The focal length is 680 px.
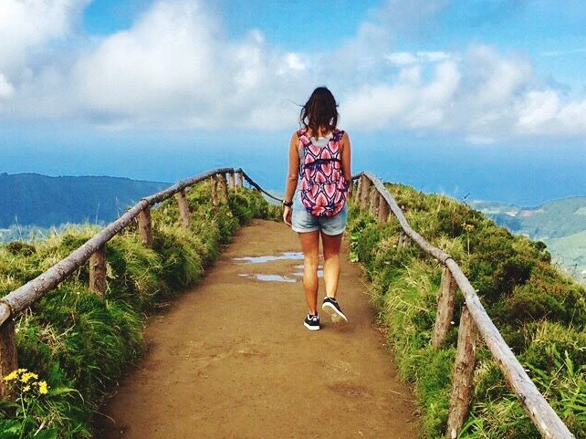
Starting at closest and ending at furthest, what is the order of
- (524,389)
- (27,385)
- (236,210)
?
(524,389) < (27,385) < (236,210)

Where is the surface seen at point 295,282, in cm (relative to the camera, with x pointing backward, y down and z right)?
(-1114, 106, 4)

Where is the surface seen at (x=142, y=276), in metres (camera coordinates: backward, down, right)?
(-8.96, 0.77, -2.01)

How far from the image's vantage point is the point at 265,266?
12.6 m

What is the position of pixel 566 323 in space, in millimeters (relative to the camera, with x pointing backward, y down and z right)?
(-7100, 1105, 2876)

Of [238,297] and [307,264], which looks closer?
[307,264]

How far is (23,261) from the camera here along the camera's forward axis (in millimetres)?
7957

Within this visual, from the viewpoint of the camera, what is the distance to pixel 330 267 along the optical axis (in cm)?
825

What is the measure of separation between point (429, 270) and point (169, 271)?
12.5 ft

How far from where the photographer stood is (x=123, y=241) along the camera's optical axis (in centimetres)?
959

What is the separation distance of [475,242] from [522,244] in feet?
5.20

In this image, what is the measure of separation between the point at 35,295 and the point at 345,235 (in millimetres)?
11203

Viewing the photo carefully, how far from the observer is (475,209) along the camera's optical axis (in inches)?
606

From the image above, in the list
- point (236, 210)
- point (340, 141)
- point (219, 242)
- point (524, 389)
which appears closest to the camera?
point (524, 389)

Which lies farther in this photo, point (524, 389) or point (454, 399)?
point (454, 399)

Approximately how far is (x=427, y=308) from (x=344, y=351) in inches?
42.8

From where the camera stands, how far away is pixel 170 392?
21.1ft

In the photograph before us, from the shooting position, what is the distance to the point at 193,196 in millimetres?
17162

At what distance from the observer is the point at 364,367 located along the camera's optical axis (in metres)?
7.34

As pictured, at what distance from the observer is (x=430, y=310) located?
7.74m

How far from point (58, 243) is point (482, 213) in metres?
9.46

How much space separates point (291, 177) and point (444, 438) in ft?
11.7
